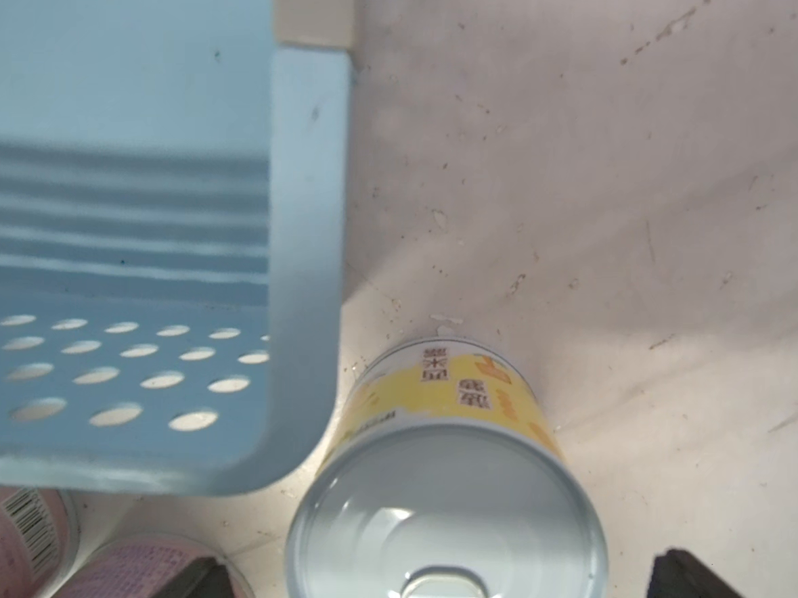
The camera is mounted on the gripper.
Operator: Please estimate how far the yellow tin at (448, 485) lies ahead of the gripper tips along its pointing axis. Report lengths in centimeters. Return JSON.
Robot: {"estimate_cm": 1.4}
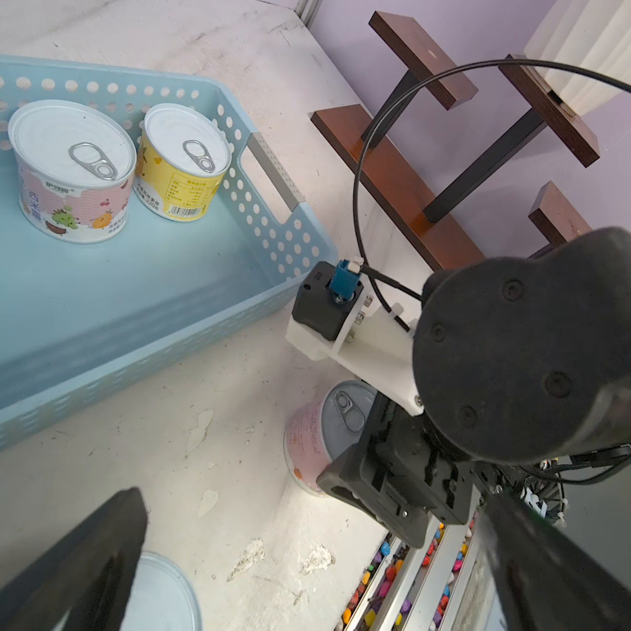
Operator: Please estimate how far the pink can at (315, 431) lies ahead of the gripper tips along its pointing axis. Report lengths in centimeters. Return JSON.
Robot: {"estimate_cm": 13.3}
